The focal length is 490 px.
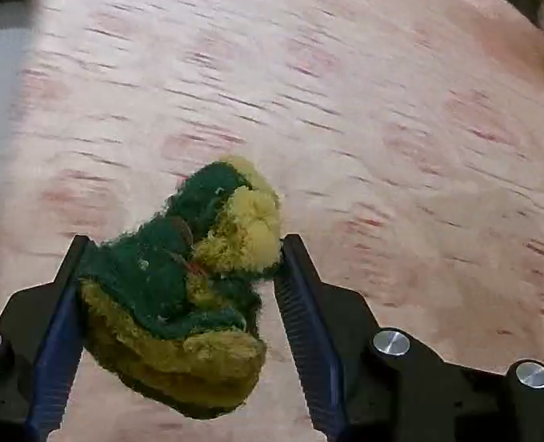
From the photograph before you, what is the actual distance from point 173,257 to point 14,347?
3.9 centimetres

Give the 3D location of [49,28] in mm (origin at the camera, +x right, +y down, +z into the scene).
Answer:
(-231, -199, 452)

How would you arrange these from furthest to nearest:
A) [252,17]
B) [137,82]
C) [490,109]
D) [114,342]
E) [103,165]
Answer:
[252,17]
[490,109]
[137,82]
[103,165]
[114,342]

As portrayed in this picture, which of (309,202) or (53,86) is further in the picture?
(53,86)

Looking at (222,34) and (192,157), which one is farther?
(222,34)

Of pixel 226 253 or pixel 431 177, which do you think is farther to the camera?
pixel 431 177

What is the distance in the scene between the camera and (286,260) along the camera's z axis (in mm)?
111

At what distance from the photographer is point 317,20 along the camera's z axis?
0.518m

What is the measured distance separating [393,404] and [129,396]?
0.643ft

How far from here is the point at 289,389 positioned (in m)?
0.253

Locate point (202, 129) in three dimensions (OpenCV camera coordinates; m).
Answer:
(-0.054, -0.070, 0.374)

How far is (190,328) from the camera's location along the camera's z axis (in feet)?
0.314

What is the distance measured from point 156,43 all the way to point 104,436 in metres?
0.365

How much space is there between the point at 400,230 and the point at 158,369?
262mm

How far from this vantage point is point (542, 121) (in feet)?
1.456

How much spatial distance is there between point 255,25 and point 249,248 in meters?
0.440

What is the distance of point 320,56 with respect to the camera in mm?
465

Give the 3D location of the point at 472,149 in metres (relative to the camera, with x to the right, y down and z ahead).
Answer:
(0.175, -0.054, 0.401)

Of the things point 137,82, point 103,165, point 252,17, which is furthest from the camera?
point 252,17

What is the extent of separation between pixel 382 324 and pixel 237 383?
202 mm

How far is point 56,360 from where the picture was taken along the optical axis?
3.19 inches

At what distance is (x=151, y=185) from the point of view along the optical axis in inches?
13.04

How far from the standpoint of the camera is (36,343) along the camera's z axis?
7.8 cm
